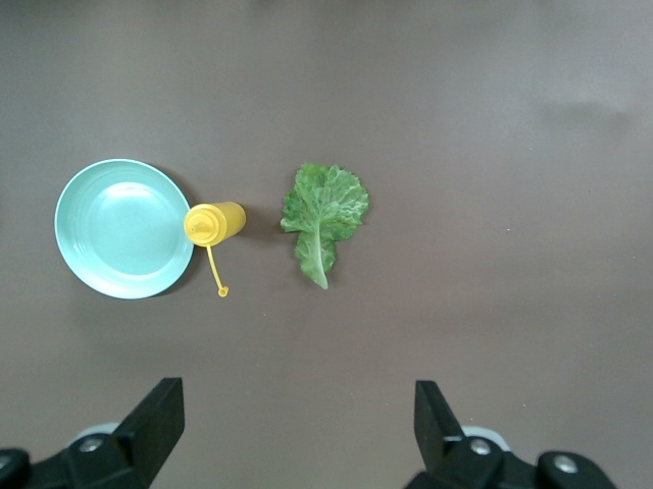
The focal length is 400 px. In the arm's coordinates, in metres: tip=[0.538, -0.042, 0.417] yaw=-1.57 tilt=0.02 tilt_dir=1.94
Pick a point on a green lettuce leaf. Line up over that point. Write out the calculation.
Green lettuce leaf: at (324, 212)
Spot straight below the gripper: (324, 253)
Error right in the image ≈ 0.002 m
Error up in the image ≈ 0.059 m
Image right, in the arm's axes = (cos(yaw), sin(yaw)) = (cos(-1.57), sin(-1.57)) = (0.001, -1.000)
Image up, in the arm's axes = (-sin(yaw), cos(yaw)) = (1.000, 0.001)
Move = error right · image right + error up · image up = 0.002 · (0.001, -1.000) + 0.059 · (1.000, 0.001) = (0.059, -0.002) m
New position = tip + move = (0.538, -0.042) + (0.059, -0.002) = (0.597, -0.044) m
Length of the move = √(0.059² + (-0.002)²) = 0.059 m
Lined up before moving (within 0.02 m)? 0.059 ≥ 0.02, so no
